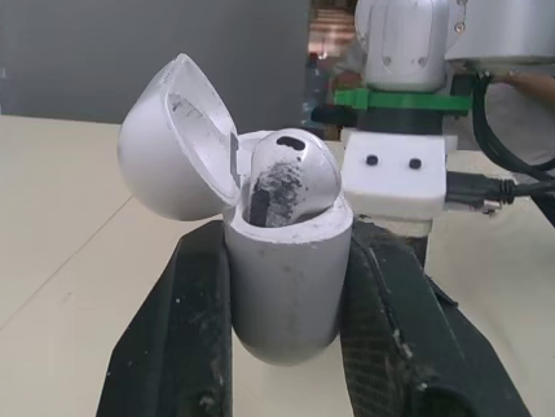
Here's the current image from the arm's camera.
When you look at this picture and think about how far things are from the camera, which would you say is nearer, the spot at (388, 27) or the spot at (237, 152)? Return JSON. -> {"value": "spot at (237, 152)"}
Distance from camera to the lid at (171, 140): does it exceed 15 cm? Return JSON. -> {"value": false}
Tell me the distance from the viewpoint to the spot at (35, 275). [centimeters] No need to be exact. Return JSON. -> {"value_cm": 34}
